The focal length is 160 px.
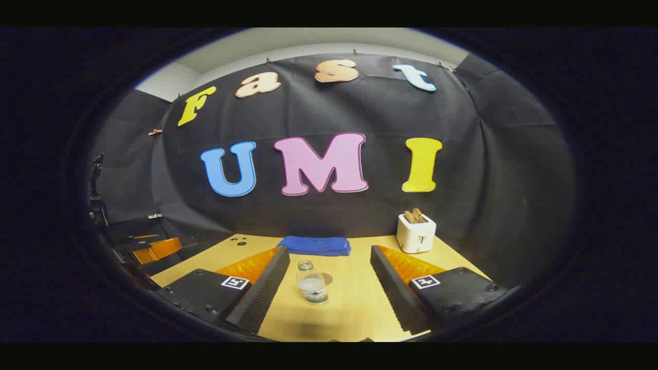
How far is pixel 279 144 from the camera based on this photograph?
56.5cm

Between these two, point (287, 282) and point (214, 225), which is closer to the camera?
point (287, 282)

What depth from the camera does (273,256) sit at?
0.123 metres

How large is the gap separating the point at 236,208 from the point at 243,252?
0.258m

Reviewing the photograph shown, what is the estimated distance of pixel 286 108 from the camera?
505mm

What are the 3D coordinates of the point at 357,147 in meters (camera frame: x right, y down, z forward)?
(0.108, -0.217, 0.567)

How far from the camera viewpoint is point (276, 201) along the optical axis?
2.231 feet

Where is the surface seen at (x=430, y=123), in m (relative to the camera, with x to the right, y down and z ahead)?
(0.443, -0.370, 0.482)

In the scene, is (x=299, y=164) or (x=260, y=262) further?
(x=299, y=164)

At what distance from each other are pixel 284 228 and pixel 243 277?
69.9cm

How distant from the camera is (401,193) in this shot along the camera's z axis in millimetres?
642

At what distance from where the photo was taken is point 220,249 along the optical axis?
624mm

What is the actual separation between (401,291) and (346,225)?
66.8 cm

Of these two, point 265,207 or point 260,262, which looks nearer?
point 260,262

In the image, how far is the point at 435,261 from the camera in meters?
0.442

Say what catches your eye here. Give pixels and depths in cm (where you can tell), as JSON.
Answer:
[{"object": "clear water bottle", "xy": [311, 283]}, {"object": "white toaster", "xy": [416, 233], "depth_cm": 50.7}, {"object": "folded blue towel", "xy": [316, 244], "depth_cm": 69.9}]

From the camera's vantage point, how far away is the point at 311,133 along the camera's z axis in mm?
549

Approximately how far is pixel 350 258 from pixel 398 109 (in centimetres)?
72.4
